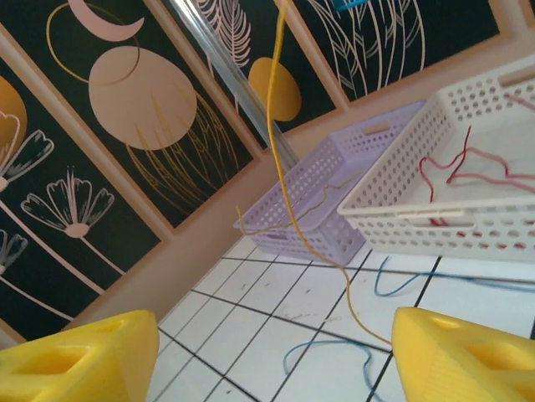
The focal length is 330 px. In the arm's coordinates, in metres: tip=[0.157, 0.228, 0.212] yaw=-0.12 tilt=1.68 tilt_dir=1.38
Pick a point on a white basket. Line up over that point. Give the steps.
White basket: at (489, 218)
Spot straight below the gripper: below the picture
Error right in the picture ≈ 0.134 m
Error up in the picture ≈ 0.189 m
Picture right, in the arm's axes = (cos(yaw), sin(yaw)) = (cos(-0.12), sin(-0.12)) = (0.993, -0.120)
Picture up, in the arm's axes = (-sin(yaw), cos(yaw)) = (0.120, 0.993)
Move = error right * picture right + error up * picture up = 0.134 * (0.993, -0.120) + 0.189 * (0.120, 0.993) = (0.156, 0.172) m
Target = tip + move = (0.157, 0.228) + (0.156, 0.172) = (0.313, 0.400) m
Distance to move = sqrt(0.156^2 + 0.172^2) = 0.232 m
Lined up already (within 0.02 m)? 0.232 >= 0.02, so no
